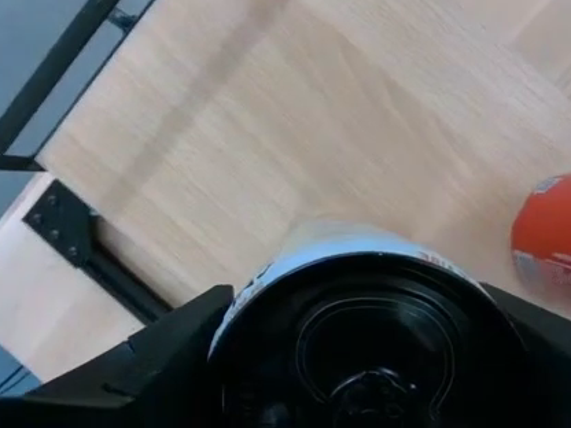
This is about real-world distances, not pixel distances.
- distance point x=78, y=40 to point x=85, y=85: 35 millimetres
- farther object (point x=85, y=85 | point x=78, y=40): point x=85, y=85
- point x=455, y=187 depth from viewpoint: 216 millimetres
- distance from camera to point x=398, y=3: 216 millimetres
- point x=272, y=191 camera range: 227 millimetres
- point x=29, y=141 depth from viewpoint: 223 millimetres
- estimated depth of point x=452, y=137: 216 millimetres
